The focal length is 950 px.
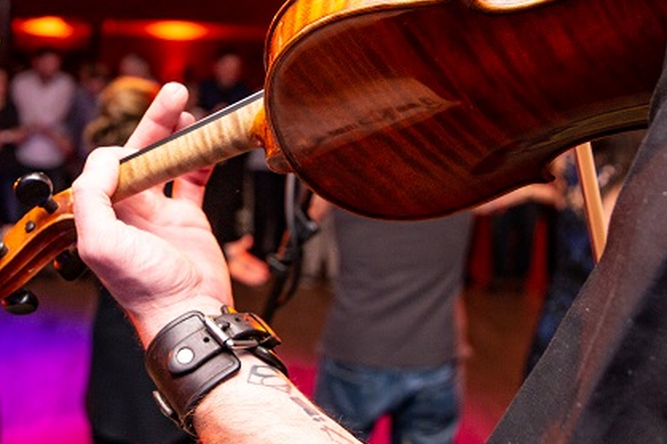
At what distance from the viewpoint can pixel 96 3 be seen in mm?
9448

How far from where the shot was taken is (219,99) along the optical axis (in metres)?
8.64

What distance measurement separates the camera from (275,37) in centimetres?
88

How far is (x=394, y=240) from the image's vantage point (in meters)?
3.18

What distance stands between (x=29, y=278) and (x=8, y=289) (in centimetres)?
3

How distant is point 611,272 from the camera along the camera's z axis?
2.00 feet

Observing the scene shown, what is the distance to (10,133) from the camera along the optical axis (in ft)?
26.5

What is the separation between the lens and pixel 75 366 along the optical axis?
541cm

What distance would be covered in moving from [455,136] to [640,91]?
0.17m

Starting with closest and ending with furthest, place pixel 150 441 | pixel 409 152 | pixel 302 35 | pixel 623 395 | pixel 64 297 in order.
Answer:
pixel 623 395
pixel 302 35
pixel 409 152
pixel 150 441
pixel 64 297

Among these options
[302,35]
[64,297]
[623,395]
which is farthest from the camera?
[64,297]

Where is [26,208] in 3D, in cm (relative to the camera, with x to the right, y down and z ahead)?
(-40, -2, 121)

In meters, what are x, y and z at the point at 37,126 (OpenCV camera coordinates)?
(-2.64, -0.84, 8.18)

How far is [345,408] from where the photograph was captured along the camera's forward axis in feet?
10.9

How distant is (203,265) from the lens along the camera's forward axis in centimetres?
105

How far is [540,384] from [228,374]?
1.01 ft

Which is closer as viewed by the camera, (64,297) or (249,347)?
(249,347)

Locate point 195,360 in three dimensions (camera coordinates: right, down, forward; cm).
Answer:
(-12, 12, 85)

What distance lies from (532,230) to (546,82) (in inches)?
321

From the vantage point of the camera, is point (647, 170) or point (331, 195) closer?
point (647, 170)

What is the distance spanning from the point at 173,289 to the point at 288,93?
222mm

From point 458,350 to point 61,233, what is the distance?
240 cm

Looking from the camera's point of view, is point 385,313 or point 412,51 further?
point 385,313
